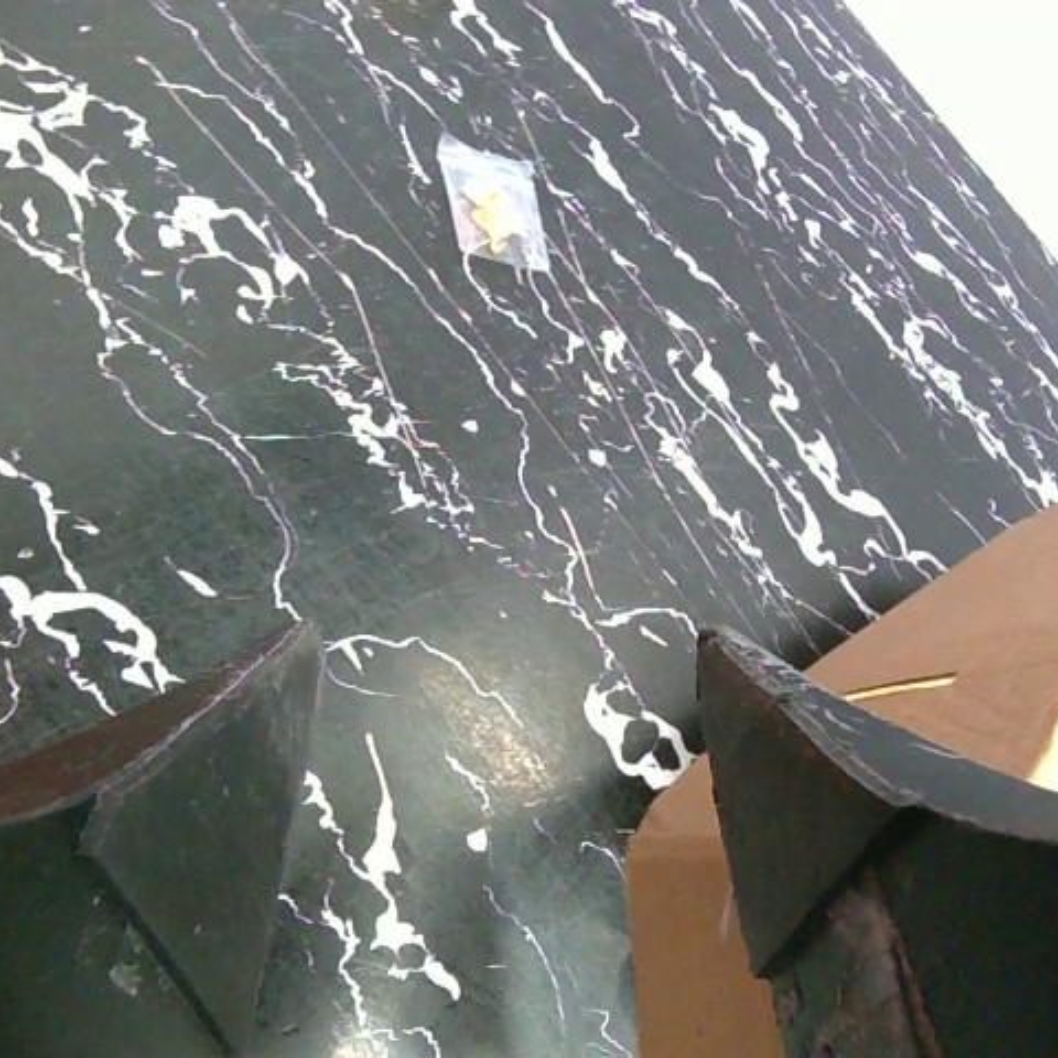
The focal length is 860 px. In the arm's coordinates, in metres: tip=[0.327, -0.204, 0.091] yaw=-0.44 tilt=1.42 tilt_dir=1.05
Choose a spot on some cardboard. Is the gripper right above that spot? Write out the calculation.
Cardboard: pixel (1056, 660)
Spot straight below the gripper: (349, 761)
Gap right in the picture ≈ 0.099 m
Gap up in the picture ≈ 0.004 m
Picture right, in the arm's axes = (cos(yaw), sin(yaw)) = (cos(-0.44), sin(-0.44)) = (0.905, -0.426)
Picture up, in the arm's axes = (-sin(yaw), cos(yaw)) = (0.426, 0.905)
Move = gap right × picture right + gap up × picture up = 0.099 × (0.905, -0.426) + 0.004 × (0.426, 0.905) = (0.091, -0.039) m
Goal = tip + move = (0.327, -0.204) + (0.091, -0.039) = (0.418, -0.243) m
Distance to move = √(0.091² + (-0.039)²) = 0.099 m
Lined up (within 0.02 m)? 0.099 ≥ 0.02, so no
